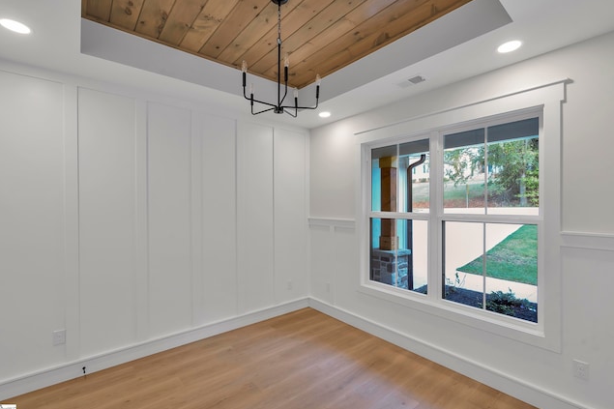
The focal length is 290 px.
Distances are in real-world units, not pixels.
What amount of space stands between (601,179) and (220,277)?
129 inches

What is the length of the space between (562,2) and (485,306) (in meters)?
2.12

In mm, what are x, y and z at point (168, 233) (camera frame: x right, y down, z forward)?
(-1372, 289, 2842)

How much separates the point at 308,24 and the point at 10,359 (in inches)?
131

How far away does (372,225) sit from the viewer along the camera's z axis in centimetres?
334

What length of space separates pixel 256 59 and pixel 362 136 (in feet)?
4.54

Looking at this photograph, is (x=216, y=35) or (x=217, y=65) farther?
(x=217, y=65)

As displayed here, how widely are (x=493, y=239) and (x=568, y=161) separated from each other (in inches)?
29.8

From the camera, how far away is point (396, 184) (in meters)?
3.12

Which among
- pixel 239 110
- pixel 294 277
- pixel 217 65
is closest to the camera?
pixel 217 65

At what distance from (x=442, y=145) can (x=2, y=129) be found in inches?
140

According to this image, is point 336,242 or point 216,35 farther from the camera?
point 336,242

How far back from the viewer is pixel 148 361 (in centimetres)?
263

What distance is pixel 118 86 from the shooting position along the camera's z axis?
2535 mm

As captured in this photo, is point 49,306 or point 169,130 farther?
point 169,130

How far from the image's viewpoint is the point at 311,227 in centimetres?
395

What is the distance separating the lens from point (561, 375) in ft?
6.35

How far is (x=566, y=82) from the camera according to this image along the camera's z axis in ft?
6.28

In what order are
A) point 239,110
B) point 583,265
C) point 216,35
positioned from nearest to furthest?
1. point 583,265
2. point 216,35
3. point 239,110

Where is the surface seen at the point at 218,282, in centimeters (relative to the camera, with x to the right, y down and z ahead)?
(-98, 87, 317)

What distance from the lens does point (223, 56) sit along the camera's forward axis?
2.57 m

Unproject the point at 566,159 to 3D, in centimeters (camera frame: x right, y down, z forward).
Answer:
(173, -30, 192)

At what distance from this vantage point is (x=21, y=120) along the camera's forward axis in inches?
85.6
